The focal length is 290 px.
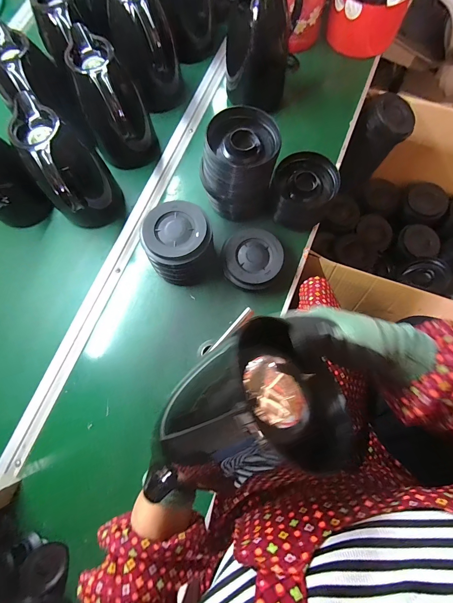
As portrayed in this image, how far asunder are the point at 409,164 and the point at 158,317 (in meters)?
0.90

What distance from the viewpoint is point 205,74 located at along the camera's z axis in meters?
0.70

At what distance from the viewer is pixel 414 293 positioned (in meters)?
0.59

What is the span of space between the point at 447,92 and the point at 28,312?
1.56 meters

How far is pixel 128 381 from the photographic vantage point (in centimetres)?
53.4

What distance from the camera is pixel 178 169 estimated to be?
2.066 feet

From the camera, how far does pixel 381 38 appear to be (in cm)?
67.4

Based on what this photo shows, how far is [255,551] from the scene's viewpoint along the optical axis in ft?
0.76

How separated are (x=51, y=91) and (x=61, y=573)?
0.81 metres

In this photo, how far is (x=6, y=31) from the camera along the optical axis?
49.0cm

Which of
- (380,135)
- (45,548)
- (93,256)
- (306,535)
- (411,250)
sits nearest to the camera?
(306,535)

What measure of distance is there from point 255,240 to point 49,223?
449 mm

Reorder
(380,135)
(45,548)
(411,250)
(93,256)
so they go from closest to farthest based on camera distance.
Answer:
(45,548) < (93,256) < (380,135) < (411,250)

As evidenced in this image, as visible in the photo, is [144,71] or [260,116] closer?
[260,116]

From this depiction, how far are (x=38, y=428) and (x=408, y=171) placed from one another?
1.18 meters

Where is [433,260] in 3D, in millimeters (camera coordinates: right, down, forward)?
(580, -115, 806)

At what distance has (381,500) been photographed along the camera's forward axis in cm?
25.7

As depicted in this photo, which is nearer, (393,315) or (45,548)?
(45,548)

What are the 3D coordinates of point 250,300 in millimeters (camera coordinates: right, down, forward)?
(45, -2, 552)

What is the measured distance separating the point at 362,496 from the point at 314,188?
0.49 meters

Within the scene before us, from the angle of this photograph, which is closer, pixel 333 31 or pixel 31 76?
pixel 31 76

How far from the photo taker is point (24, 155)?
443 mm

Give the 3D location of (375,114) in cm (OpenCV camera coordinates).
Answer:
(35.1, -44.1, 67.8)
